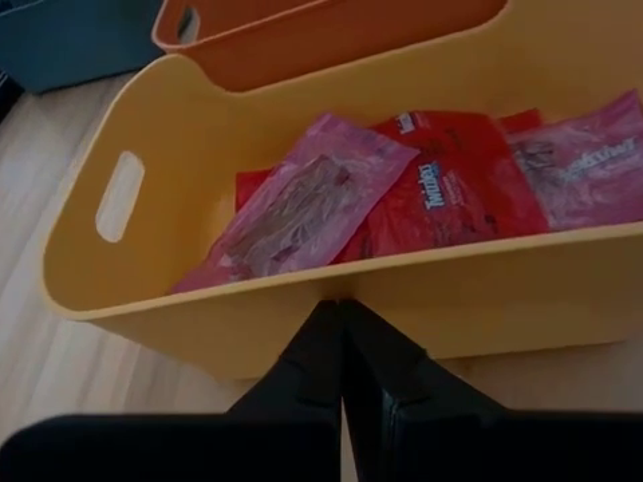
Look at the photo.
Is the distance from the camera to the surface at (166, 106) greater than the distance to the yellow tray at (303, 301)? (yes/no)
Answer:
Yes.
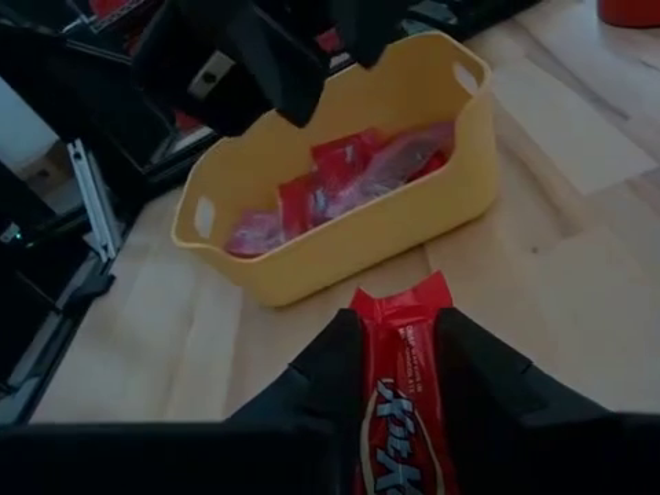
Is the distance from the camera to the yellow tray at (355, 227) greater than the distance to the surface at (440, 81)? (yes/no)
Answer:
No.
